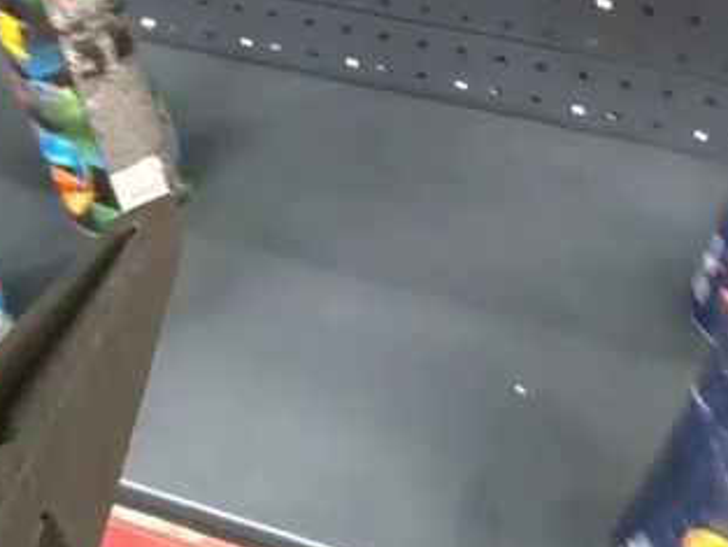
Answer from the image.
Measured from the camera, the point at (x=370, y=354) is 360 mm away.
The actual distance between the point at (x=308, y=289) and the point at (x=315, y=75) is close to 183 mm.
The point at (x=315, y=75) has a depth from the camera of 505 mm.
